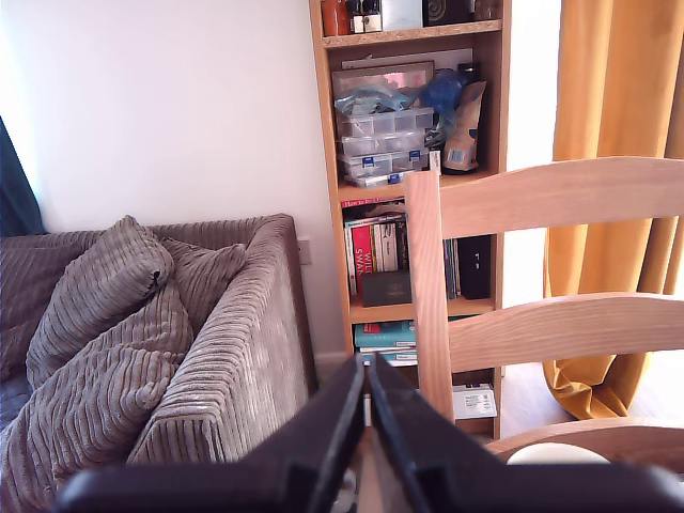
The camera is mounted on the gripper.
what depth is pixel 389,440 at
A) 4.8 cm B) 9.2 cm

B

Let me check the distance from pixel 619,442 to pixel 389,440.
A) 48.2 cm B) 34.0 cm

A

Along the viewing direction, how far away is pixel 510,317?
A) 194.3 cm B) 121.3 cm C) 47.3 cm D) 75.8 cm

C

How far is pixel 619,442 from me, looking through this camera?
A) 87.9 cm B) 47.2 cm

B

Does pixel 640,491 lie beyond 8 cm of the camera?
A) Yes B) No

B

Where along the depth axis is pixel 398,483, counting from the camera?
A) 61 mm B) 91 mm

B

